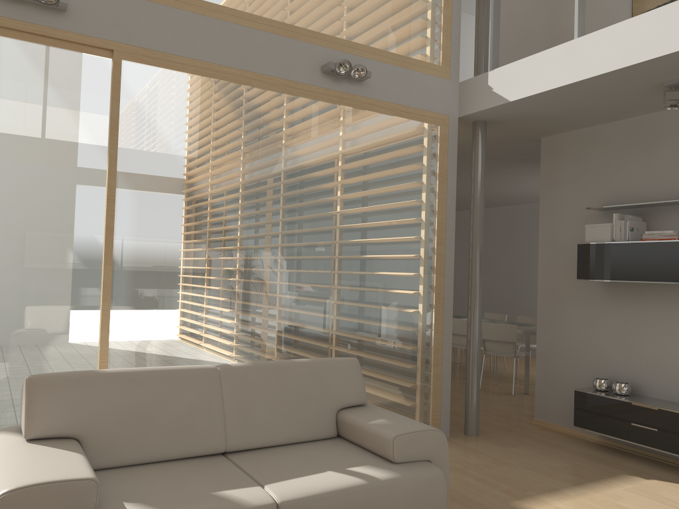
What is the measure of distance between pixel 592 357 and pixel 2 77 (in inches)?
188

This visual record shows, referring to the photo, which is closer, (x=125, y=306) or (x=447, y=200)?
(x=125, y=306)

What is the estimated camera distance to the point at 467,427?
5.00 metres

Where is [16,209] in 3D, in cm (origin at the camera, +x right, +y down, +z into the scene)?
(-182, -26, 330)

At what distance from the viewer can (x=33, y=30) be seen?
3.33 m

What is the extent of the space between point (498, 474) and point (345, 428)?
1.45m

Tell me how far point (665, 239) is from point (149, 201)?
361cm

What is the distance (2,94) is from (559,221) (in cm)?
446

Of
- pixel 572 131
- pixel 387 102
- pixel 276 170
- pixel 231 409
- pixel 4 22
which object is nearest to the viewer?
pixel 231 409

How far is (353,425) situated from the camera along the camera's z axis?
3.14 m

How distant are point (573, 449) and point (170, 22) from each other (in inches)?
171

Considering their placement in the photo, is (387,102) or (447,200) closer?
(387,102)

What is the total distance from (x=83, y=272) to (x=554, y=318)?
13.1 ft

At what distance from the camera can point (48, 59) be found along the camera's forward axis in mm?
3394

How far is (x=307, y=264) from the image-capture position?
13.9 ft

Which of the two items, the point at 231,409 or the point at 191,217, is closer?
the point at 231,409

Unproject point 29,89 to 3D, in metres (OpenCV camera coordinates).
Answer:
(-1.76, -0.94, 3.34)

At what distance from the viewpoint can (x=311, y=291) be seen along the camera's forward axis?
4.25 meters

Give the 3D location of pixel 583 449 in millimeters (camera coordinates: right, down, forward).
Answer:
(1961, 1562, 4719)

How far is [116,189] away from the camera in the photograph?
3.56 m

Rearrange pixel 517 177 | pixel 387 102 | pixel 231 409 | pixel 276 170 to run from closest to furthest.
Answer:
pixel 231 409 → pixel 276 170 → pixel 387 102 → pixel 517 177

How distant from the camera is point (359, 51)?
4479 millimetres

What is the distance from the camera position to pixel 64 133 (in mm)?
3435
